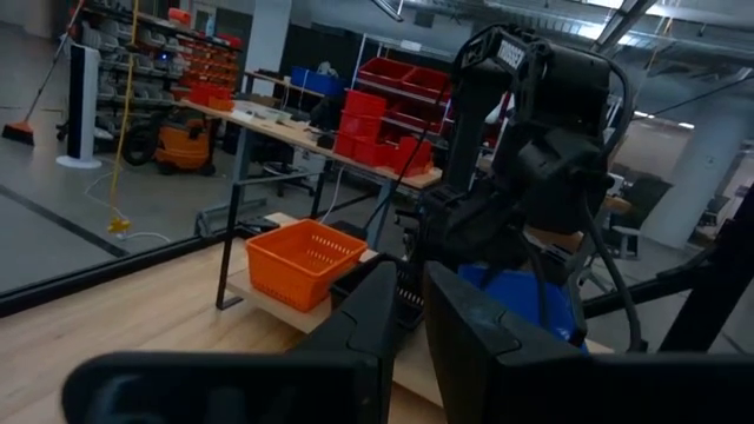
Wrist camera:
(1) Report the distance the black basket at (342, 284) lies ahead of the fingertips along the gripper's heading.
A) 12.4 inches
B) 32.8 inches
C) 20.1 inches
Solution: A) 12.4 inches
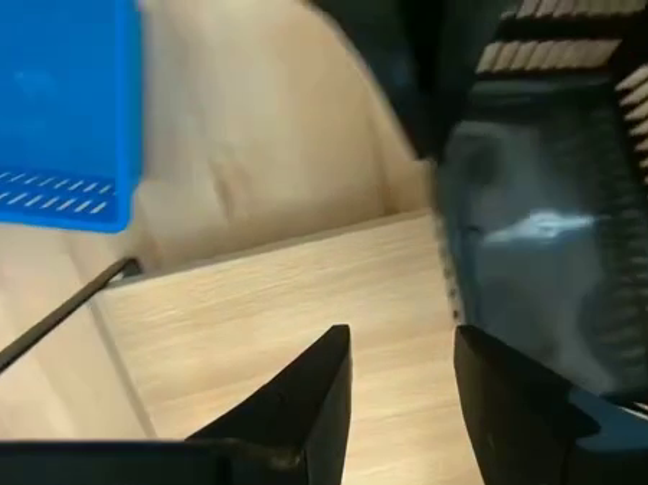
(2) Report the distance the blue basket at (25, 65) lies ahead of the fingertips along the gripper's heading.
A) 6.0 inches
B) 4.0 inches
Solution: A) 6.0 inches
